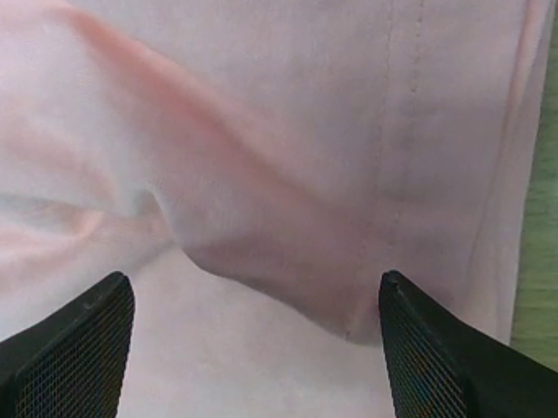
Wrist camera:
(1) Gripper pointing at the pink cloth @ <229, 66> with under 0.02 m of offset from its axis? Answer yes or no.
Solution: No
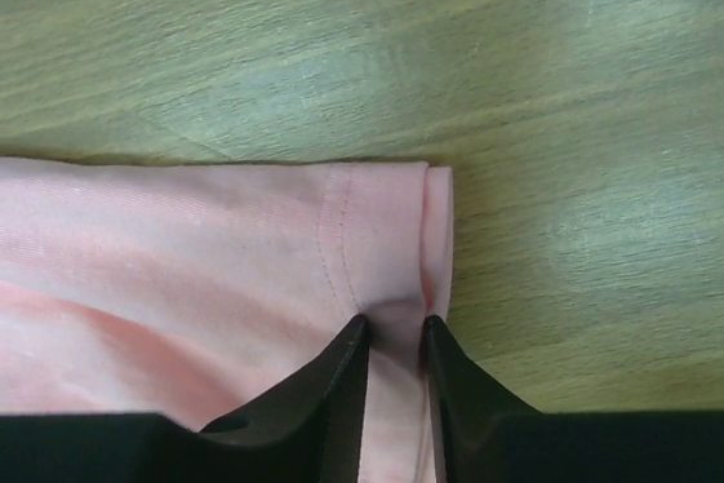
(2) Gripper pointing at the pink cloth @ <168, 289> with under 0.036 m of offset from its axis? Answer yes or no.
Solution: No
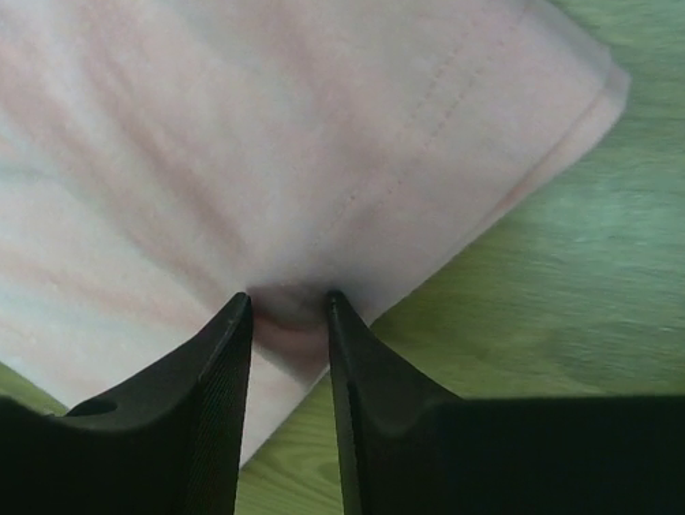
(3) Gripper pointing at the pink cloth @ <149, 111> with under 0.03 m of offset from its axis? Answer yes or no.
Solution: No
